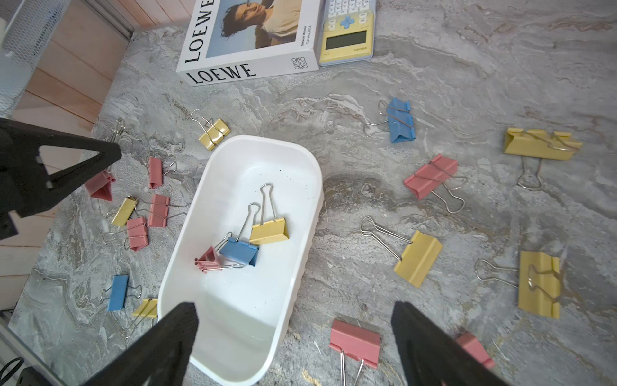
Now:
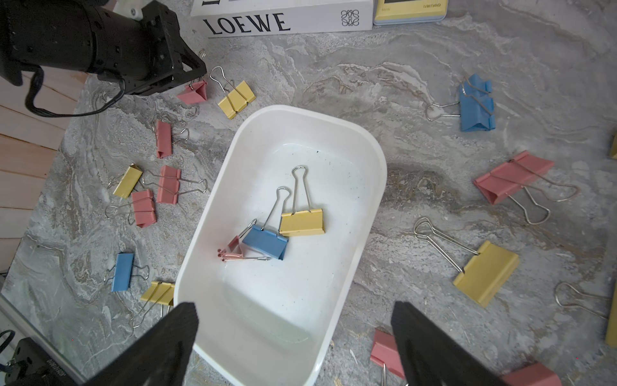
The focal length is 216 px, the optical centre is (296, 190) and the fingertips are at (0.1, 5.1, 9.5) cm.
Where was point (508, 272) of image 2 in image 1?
[433, 256]
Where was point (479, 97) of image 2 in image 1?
[398, 115]
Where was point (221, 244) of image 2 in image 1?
[198, 255]
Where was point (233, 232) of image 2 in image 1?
[212, 245]
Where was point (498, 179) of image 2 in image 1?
[420, 178]
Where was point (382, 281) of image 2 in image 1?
[337, 276]
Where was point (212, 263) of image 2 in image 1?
[194, 274]
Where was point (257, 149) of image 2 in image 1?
[229, 173]
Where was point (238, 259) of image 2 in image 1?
[215, 268]
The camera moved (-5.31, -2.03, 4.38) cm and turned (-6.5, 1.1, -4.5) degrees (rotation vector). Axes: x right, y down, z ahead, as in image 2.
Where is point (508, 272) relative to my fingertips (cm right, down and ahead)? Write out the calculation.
In image 1: (433, 256)
Lens distortion: small
Without the rotation = (433, 256) rotated by (6.5, -1.1, 4.5) degrees = (419, 239)
Shift in x = 419 − 508 = -89 px
Pixels from centre = 419 − 296 = 123 px
Depth = (focal length × move right − pixels from centre × move ahead) ÷ shift = (216 × (-5.31) − 123 × 4.38) ÷ (-89) = (-1146.96 − 538.74) ÷ (-89) = -1685.7 ÷ (-89) = 18.9 cm
Right of the camera ≈ 18.7 cm
Down from the camera ≈ 6.8 cm
Offset = (right, down, depth) − fingertips = (18.7, 6.8, 18.9) − (0.1, 5.1, 9.5) = (18.6, 1.7, 9.4) cm
Would the fingertips close on that exact spot? no
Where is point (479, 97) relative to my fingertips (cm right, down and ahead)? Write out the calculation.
In image 1: (398, 115)
Lens distortion: small
Without the rotation = (398, 115) rotated by (6.5, -1.1, 4.5) degrees = (404, 96)
Shift in x = 404 − 479 = -75 px
Pixels from centre = 404 − 296 = 108 px
Depth = (focal length × move right − pixels from centre × move ahead) ÷ shift = (216 × (-5.31) − 108 × 4.38) ÷ (-75) = (-1146.96 − 473.04) ÷ (-75) = -1620 ÷ (-75) = 21.6 cm
Right of the camera ≈ 18.5 cm
Down from the camera ≈ -8.7 cm
Offset = (right, down, depth) − fingertips = (18.5, -8.7, 21.6) − (0.1, 5.1, 9.5) = (18.4, -13.8, 12.1) cm
Would the fingertips close on that exact spot? no
